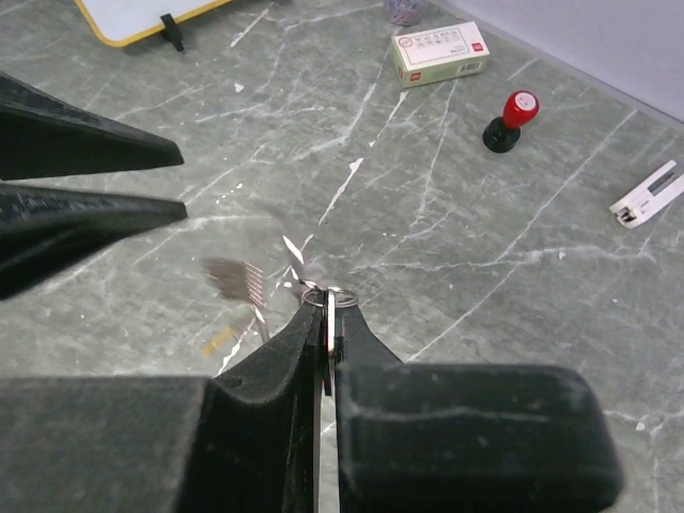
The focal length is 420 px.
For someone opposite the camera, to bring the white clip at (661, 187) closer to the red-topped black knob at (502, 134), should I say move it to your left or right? Right
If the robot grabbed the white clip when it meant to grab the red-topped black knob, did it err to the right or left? Right
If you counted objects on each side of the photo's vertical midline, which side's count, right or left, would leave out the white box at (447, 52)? Left
